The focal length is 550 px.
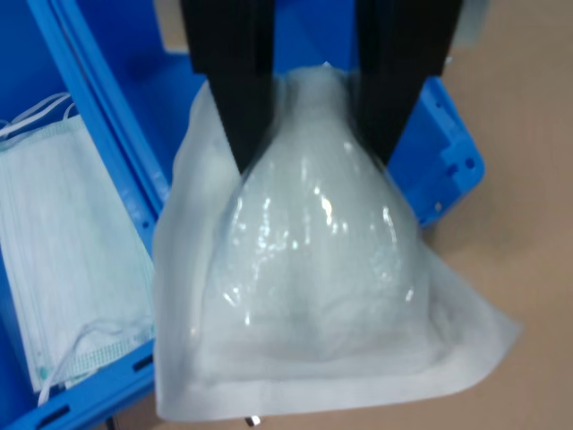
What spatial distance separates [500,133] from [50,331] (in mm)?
331

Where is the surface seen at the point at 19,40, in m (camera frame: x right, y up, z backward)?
(-0.170, 0.109, -0.353)

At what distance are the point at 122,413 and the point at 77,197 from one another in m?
0.148

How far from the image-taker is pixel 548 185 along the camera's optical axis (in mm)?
372

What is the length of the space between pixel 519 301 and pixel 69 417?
26.8 cm

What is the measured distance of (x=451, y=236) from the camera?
1.208ft

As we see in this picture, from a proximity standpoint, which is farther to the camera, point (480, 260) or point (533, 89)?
point (533, 89)

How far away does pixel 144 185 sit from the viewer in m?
0.275

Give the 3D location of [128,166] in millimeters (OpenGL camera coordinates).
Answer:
(-81, 24, -280)

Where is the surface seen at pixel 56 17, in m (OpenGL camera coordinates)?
(-0.124, 0.105, -0.298)

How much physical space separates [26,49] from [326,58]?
0.673 feet

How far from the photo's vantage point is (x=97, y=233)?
0.376m

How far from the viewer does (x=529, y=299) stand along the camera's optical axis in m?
0.343

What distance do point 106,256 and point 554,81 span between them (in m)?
0.339

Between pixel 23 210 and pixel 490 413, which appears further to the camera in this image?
pixel 23 210

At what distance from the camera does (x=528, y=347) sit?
332 mm

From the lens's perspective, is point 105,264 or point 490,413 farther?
point 105,264

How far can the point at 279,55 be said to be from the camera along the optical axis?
17.07 inches

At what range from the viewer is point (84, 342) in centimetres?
34.9

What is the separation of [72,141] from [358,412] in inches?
10.68

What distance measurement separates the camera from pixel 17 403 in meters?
0.333
